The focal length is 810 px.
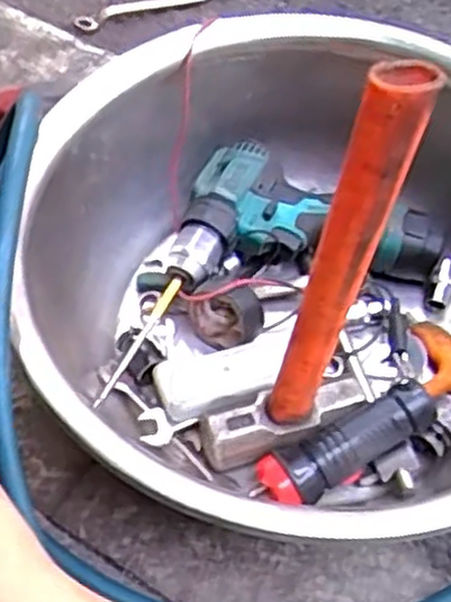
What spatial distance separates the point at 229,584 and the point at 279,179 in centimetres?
32.3

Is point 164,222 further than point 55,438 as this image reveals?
Yes

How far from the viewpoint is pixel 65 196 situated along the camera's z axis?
0.608 m

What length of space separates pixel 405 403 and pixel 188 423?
0.154 meters

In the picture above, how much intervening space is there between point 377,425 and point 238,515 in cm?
16.4

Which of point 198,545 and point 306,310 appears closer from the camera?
point 306,310

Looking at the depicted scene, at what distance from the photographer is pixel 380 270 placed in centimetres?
67.2

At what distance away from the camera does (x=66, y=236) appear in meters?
0.618

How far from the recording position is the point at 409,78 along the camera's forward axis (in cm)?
35.2

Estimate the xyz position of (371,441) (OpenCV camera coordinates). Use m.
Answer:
(0.100, 0.097, 0.557)

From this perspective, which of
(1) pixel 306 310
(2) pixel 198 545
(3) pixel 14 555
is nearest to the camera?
(3) pixel 14 555

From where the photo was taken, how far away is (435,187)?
2.294ft

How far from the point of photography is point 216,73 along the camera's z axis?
66.2 centimetres

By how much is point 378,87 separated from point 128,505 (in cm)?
34.6

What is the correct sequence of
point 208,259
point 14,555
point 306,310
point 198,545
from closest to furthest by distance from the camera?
point 14,555 < point 306,310 < point 198,545 < point 208,259

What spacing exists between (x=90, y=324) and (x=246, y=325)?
0.124 m

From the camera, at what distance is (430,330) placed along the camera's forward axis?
646mm

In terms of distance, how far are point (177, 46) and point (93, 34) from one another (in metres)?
0.251

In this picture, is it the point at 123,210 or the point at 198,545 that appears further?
the point at 123,210

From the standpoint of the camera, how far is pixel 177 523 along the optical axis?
21.90 inches

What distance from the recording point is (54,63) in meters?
0.827

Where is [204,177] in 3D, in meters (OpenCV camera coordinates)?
(-0.018, -0.101, 0.666)

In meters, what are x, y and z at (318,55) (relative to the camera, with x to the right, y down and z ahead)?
(0.075, -0.198, 0.665)
